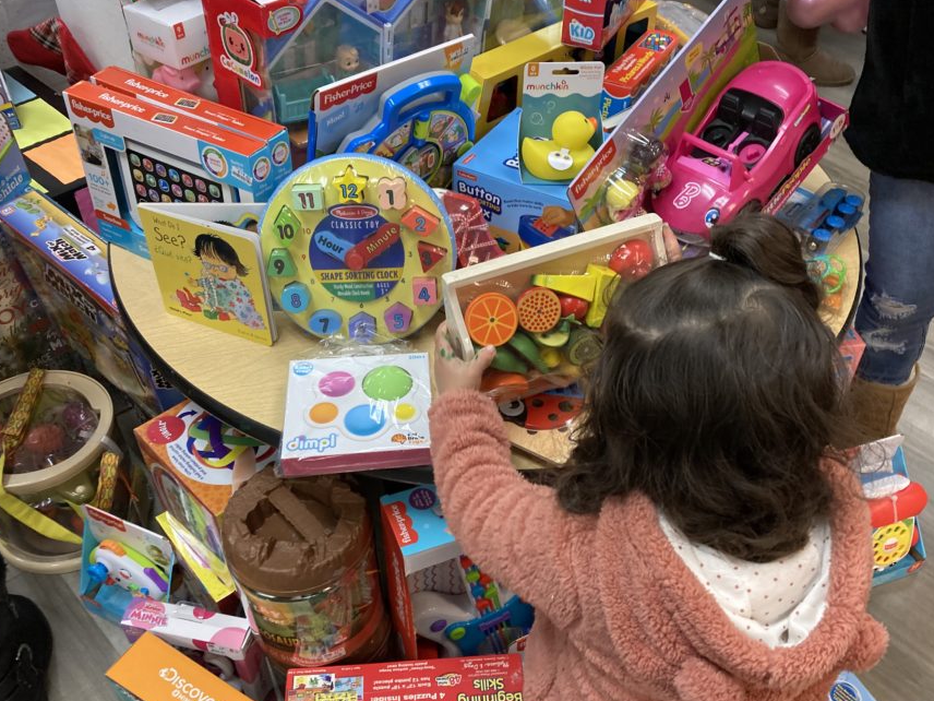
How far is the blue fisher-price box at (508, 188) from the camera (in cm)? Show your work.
Endpoints: (505, 117), (577, 232)
Physical span ≈ 18.7 cm
Span in the image = √((577 - 505)² + (232 - 117)²) = 136 px
Focal length ≈ 910 px
Distance = focal length × physical span / span in the image = 910 × 18.7 / 136 = 125.1 cm
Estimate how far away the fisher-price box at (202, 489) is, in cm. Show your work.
Endpoints: (185, 400), (221, 559)
Physical span ≈ 24.4 cm
Span in the image = √((221 - 185)² + (559 - 400)²) = 163 px
Distance = focal length × physical span / span in the image = 910 × 24.4 / 163 = 136.2 cm
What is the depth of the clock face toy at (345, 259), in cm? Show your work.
Endpoints: (261, 247), (457, 247)
Physical span ≈ 23.7 cm
Span in the image = 457 - 261 = 196 px
Distance = focal length × physical span / span in the image = 910 × 23.7 / 196 = 110.0 cm
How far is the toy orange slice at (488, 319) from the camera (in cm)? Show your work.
Endpoints: (491, 291), (491, 346)
Physical span ≈ 6.2 cm
Span in the image = 346 - 291 = 55 px
Distance = focal length × physical span / span in the image = 910 × 6.2 / 55 = 102.6 cm
